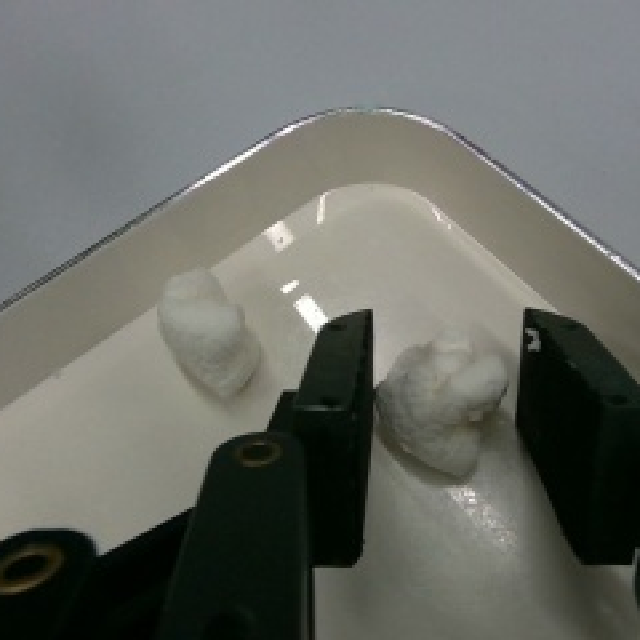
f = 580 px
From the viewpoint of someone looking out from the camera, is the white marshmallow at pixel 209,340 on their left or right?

Left.

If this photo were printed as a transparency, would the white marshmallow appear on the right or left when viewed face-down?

Right.

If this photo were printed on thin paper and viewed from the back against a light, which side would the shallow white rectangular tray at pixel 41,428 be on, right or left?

Right.

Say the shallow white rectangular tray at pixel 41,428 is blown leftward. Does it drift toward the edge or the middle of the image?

The edge.

